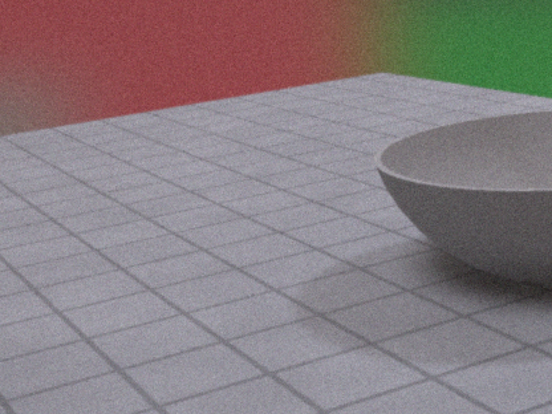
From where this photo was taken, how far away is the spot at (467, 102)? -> 35.4 inches.
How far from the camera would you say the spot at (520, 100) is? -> 34.9 inches.
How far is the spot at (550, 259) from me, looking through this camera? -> 17.0 inches.
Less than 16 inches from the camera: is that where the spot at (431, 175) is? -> Nope.
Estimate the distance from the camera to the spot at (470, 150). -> 21.6 inches.
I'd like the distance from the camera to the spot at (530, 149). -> 21.8 inches.
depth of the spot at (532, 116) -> 21.9 inches.
